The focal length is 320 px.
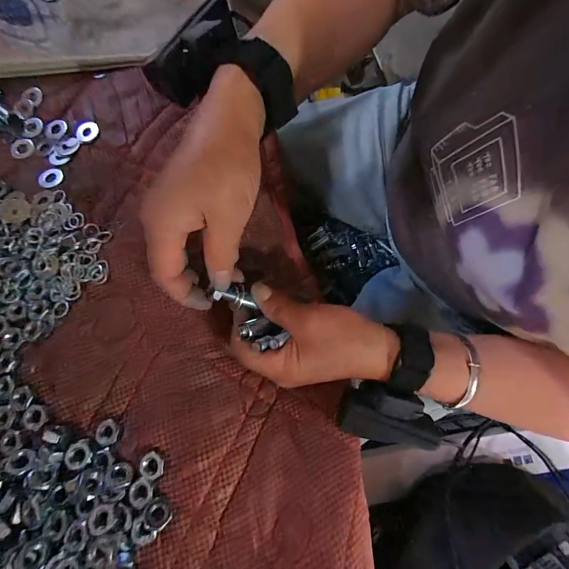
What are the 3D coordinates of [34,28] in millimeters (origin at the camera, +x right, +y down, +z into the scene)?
(-244, -249, 309)

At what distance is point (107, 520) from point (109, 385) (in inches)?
3.28

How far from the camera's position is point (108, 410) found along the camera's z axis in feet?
0.746

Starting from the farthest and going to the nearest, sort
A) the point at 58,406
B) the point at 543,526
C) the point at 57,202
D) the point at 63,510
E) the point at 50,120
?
the point at 543,526, the point at 50,120, the point at 57,202, the point at 58,406, the point at 63,510

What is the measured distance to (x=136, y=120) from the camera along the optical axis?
0.294 metres

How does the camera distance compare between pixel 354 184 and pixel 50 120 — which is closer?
pixel 50 120

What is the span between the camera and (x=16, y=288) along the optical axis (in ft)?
0.824

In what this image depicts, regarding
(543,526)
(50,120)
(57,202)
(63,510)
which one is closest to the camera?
(63,510)

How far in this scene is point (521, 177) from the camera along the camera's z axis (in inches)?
7.88

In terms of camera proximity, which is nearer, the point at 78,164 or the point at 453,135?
the point at 453,135

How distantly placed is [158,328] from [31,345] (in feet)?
0.307

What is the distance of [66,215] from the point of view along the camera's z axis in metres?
0.270

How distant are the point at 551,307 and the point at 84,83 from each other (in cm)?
43.0

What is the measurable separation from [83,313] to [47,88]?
236mm

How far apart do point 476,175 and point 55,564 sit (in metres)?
0.364

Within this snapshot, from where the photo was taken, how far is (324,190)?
1.322 feet

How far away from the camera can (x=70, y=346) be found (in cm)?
24.0

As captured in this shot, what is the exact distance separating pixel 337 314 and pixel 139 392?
0.512ft

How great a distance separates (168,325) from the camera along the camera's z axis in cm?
25.0

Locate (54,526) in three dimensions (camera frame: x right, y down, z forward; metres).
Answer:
(-0.145, 0.152, 0.200)

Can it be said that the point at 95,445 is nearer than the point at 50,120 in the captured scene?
Yes

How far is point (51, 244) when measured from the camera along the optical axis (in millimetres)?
259

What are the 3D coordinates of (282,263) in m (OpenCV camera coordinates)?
(-0.003, -0.029, 0.433)
